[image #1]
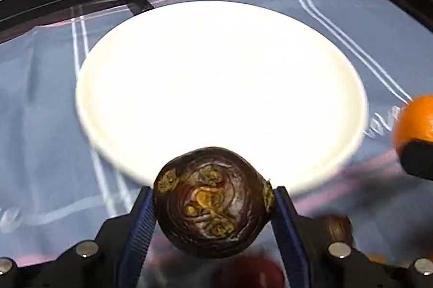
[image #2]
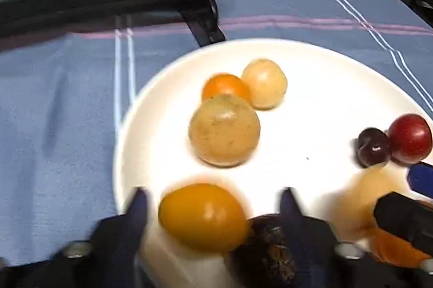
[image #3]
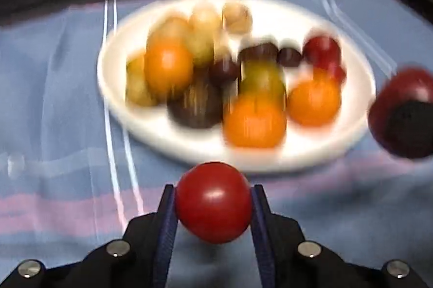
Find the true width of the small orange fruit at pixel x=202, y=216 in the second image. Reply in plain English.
Probably around 1.6 inches.

